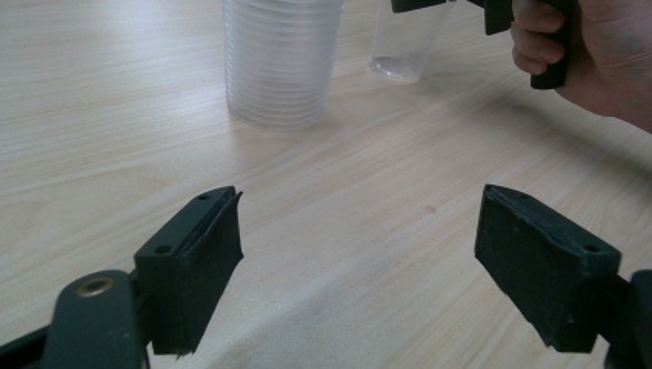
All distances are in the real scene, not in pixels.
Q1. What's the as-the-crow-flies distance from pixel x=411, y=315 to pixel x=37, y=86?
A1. The vector from pixel x=411, y=315 to pixel x=37, y=86 has a length of 10.4 in.

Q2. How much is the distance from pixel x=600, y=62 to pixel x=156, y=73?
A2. Measured in 3D, the distance from pixel x=600, y=62 to pixel x=156, y=73 is 12.3 in.

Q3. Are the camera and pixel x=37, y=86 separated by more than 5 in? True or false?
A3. true

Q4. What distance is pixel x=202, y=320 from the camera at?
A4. The camera's distance to pixel x=202, y=320 comes out to 3.0 in.

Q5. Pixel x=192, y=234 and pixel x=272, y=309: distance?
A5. The 3D distance between pixel x=192, y=234 and pixel x=272, y=309 comes to 3.2 in.

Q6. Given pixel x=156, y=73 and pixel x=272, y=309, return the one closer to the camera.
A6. Of pixel x=156, y=73 and pixel x=272, y=309, the one in front from the camera's view is pixel x=272, y=309.

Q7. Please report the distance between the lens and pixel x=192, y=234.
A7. In camera coordinates, pixel x=192, y=234 has a depth of 2.9 in.

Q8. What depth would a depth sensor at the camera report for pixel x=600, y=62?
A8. Along the camera's viewing axis, pixel x=600, y=62 is 8.8 in out.

